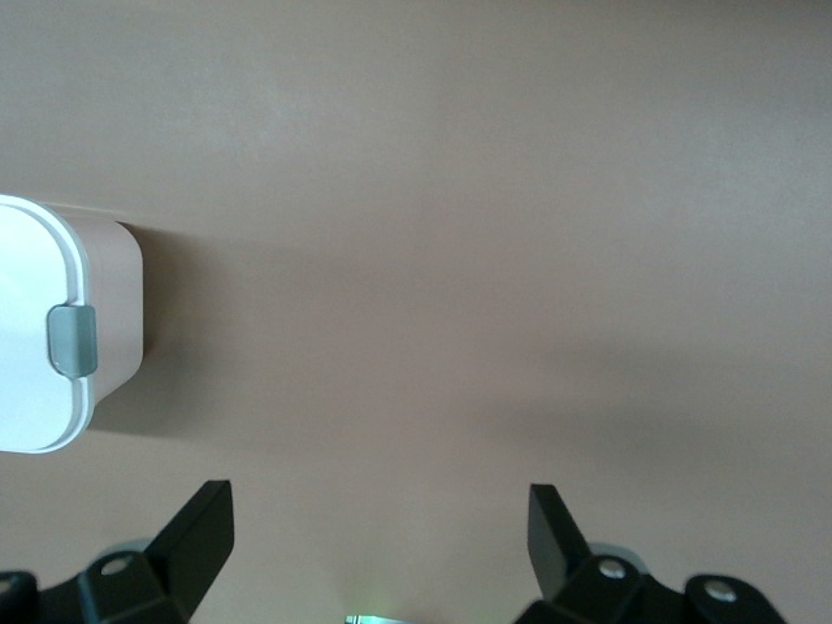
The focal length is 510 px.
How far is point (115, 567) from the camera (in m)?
0.110
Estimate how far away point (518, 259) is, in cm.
56.2
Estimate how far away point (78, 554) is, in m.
0.667
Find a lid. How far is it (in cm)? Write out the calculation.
Location: (47, 315)
Edges: (48, 208), (48, 450)
Size in the image = 450 - 208 = 242 px
Physical size ≈ 21.9 cm
Distance = focal length * physical size / size in the image = 510 * 21.9 / 242 = 46.2 cm
